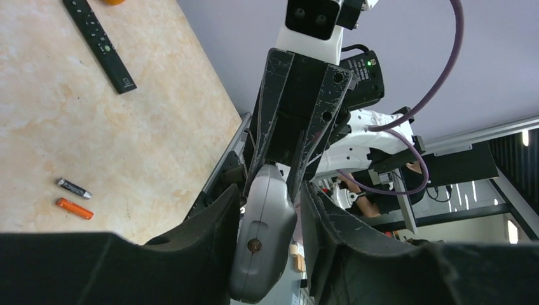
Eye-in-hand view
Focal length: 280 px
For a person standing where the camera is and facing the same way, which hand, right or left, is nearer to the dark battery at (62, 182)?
left
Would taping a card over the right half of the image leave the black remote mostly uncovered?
yes
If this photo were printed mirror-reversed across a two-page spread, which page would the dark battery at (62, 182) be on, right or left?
right
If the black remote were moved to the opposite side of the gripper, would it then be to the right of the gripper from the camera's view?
yes
